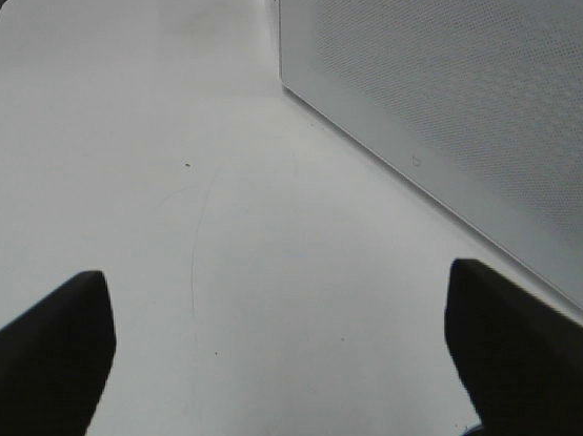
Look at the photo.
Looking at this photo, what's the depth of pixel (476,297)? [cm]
Roughly 11 cm

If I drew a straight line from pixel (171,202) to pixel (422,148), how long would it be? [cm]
Roughly 22 cm

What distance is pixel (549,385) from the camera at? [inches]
Roughly 3 in

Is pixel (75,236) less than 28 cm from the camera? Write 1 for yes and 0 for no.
0

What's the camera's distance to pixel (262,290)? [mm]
Roughly 411 mm

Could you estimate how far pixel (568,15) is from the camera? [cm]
Roughly 27 cm

